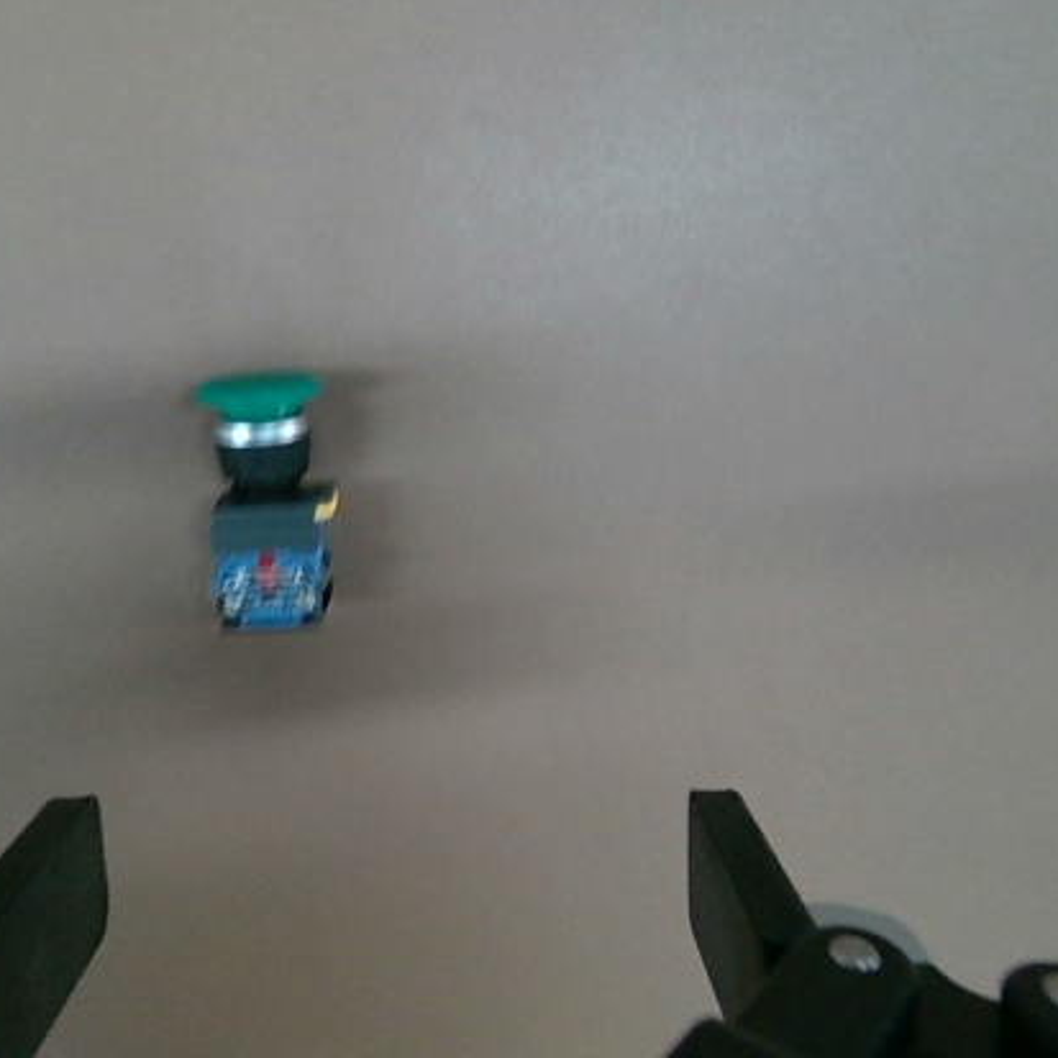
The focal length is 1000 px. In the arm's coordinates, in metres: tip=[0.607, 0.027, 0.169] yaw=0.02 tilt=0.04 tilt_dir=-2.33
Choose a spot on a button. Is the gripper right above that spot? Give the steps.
Button: pixel (265, 500)
Spot straight below the gripper: (437, 555)
Error right in the picture ≈ -0.052 m
Error up in the picture ≈ 0.024 m
Picture right, in the arm's axes = (cos(yaw), sin(yaw)) = (cos(0.02), sin(0.02)) = (1.000, 0.020)
Picture up, in the arm's axes = (-sin(yaw), cos(yaw)) = (-0.020, 1.000)
Move = error right × picture right + error up × picture up = -0.052 × (1.000, 0.020) + 0.024 × (-0.020, 1.000) = (-0.052, 0.023) m
Goal = tip + move = (0.607, 0.027) + (-0.052, 0.023) = (0.555, 0.050) m
Length of the move = √((-0.052)² + 0.023²) = 0.057 m
Lined up (within 0.02 m)? 0.057 ≥ 0.02, so no
